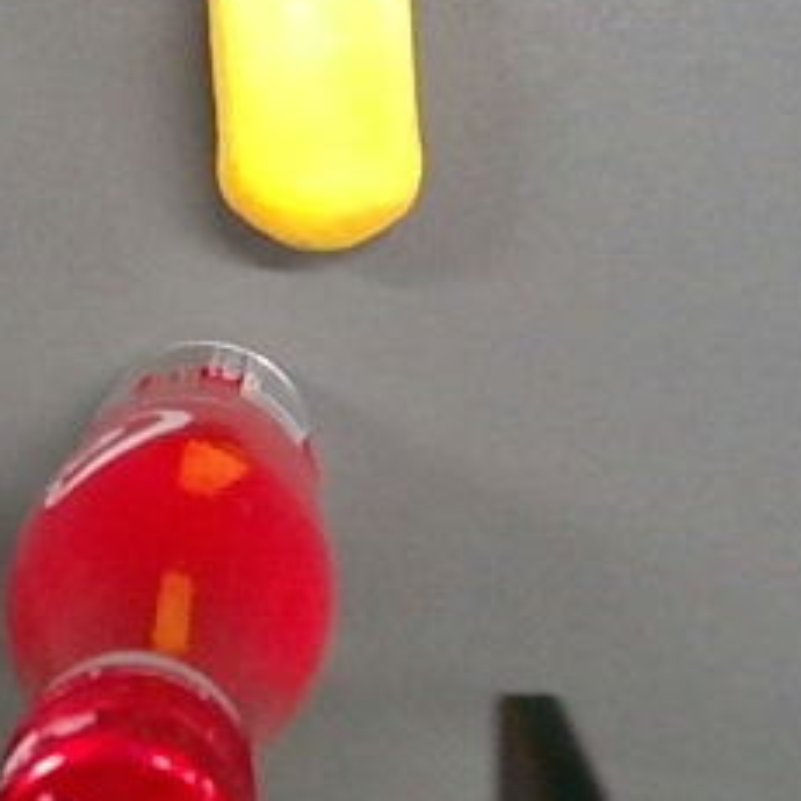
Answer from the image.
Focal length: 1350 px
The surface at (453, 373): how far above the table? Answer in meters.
0.000 metres
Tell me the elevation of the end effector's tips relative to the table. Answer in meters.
0.167 metres
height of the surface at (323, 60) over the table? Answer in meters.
0.043 metres
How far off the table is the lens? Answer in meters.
0.316 metres
